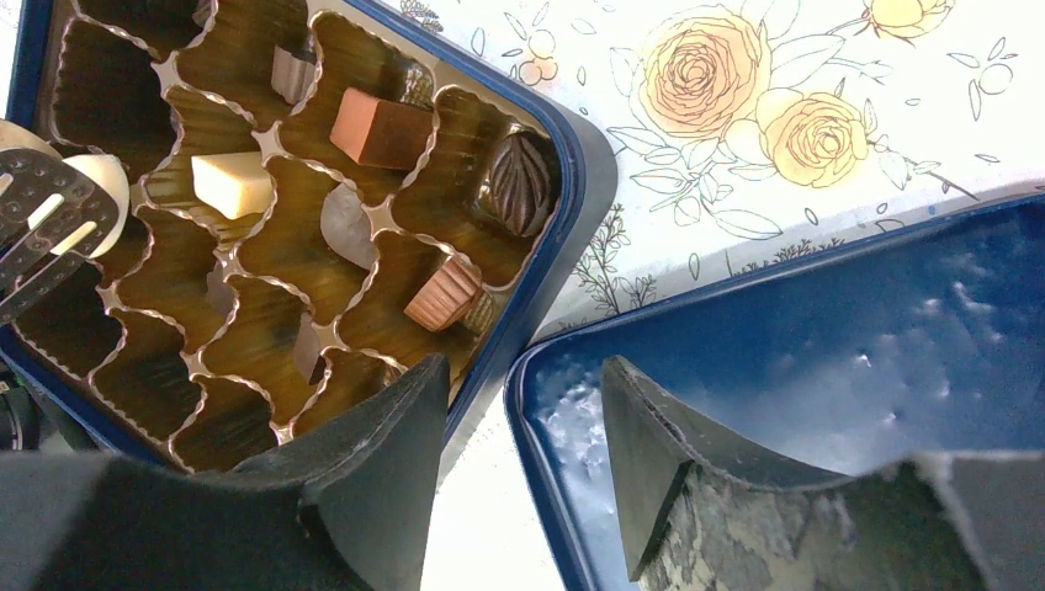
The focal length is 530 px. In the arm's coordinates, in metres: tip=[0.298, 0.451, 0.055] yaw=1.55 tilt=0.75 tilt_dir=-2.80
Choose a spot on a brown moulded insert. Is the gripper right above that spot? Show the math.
Brown moulded insert: pixel (110, 110)
Spot straight below the gripper: (563, 331)
Error right in the picture ~ -0.154 m
Error up in the picture ~ 0.079 m
Picture right, in the arm's axes = (cos(yaw), sin(yaw)) = (cos(1.55), sin(1.55)) = (0.021, 1.000)
Picture up, in the arm's axes = (-sin(yaw), cos(yaw)) = (-1.000, 0.021)
Move = error right * picture right + error up * picture up = -0.154 * (0.021, 1.000) + 0.079 * (-1.000, 0.021) = (-0.082, -0.152) m
Goal = tip + move = (0.298, 0.451) + (-0.082, -0.152) = (0.216, 0.299) m
Length of the move = sqrt((-0.082)**2 + (-0.152)**2) = 0.173 m
Lined up (within 0.02 m)? 0.173 >= 0.02, so no
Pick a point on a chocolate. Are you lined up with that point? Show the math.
Chocolate: pixel (382, 128)
Spot straight below the gripper: (563, 331)
Error right in the picture ~ -0.048 m
Error up in the picture ~ 0.068 m
Picture right, in the arm's axes = (cos(yaw), sin(yaw)) = (cos(1.55), sin(1.55)) = (0.021, 1.000)
Picture up, in the arm's axes = (-sin(yaw), cos(yaw)) = (-1.000, 0.021)
Move = error right * picture right + error up * picture up = -0.048 * (0.021, 1.000) + 0.068 * (-1.000, 0.021) = (-0.069, -0.047) m
Goal = tip + move = (0.298, 0.451) + (-0.069, -0.047) = (0.229, 0.404) m
Length of the move = sqrt((-0.069)**2 + (-0.047)**2) = 0.083 m
Lined up (within 0.02 m)? 0.083 >= 0.02, so no
